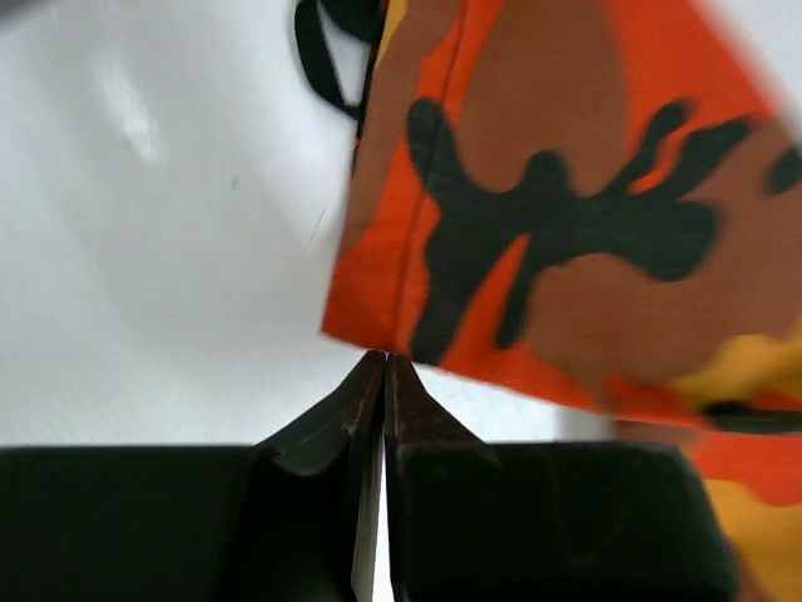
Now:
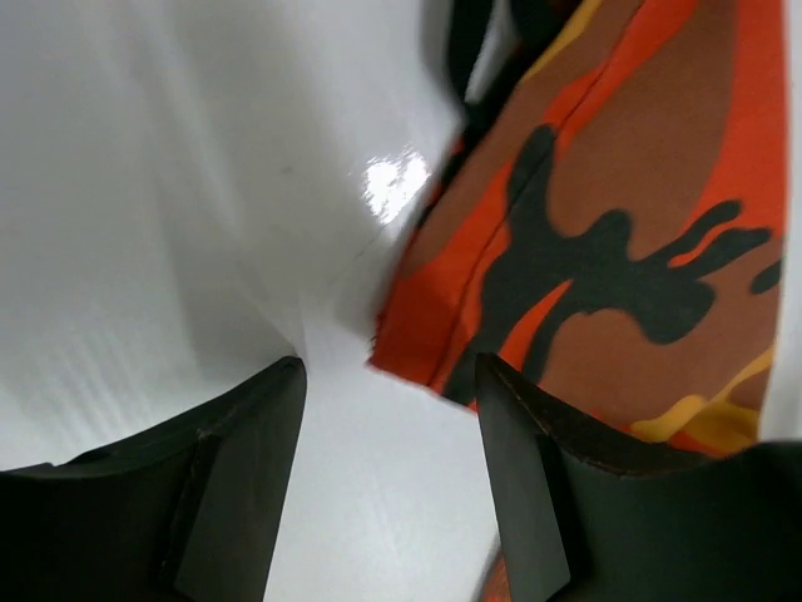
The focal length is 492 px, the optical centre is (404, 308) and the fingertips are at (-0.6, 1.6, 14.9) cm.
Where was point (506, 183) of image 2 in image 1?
[409, 159]
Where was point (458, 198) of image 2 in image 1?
[364, 183]
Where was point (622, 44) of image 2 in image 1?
[468, 7]
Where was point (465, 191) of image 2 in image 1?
[368, 175]
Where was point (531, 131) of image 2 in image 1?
[410, 107]
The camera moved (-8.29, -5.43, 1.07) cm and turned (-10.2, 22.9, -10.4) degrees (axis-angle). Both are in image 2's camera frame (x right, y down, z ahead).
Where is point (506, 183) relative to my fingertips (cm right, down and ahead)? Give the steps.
Same point in image 1: (409, 159)
Lens distortion: small
Without the rotation = (409, 159) rotated by (10.2, -22.9, 10.4) degrees = (236, 26)
Parallax in x = 236 − 506 = -270 px
Pixels from centre = 236 − 404 = -168 px
Depth = (focal length × move right − pixels from centre × move ahead) ÷ parallax = (492 × (-8.29) − (-168) × 1.07) ÷ (-270) = (-4078.68 − (-179.76)) ÷ (-270) = -3898.92 ÷ (-270) = 14.4 cm
Right of the camera = (x − centre x) × depth ÷ focal length = (506 − 404) × 14.4 ÷ 492 = 3.0 cm
Down from the camera = (y − centre y) × depth ÷ focal length = (183 − 308) × 14.4 ÷ 492 = -3.7 cm
Offset = (right, down, depth) − fingertips = (3.0, -3.7, 14.4) − (-0.6, 1.6, 14.9) = (3.6, -5.3, -0.5) cm
Between the fingers? no
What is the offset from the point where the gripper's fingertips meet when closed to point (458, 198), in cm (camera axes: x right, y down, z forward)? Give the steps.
Same point in image 1: (364, 183)
Lens distortion: small
Without the rotation = (364, 183) rotated by (10.2, -22.9, 10.4) degrees = (176, 36)
Parallax in x = 176 − 458 = -282 px
Pixels from centre = 176 − 404 = -228 px
Depth = (focal length × move right − pixels from centre × move ahead) ÷ parallax = (492 × (-8.29) − (-228) × 1.07) ÷ (-282) = (-4078.68 − (-243.96)) ÷ (-282) = -3834.72 ÷ (-282) = 13.6 cm
Right of the camera = (x − centre x) × depth ÷ focal length = (458 − 404) × 13.6 ÷ 492 = 1.5 cm
Down from the camera = (y − centre y) × depth ÷ focal length = (198 − 308) × 13.6 ÷ 492 = -3.0 cm
Offset = (right, down, depth) − fingertips = (1.5, -3.0, 13.6) − (-0.6, 1.6, 14.9) = (2.1, -4.6, -1.3) cm
Between the fingers? no
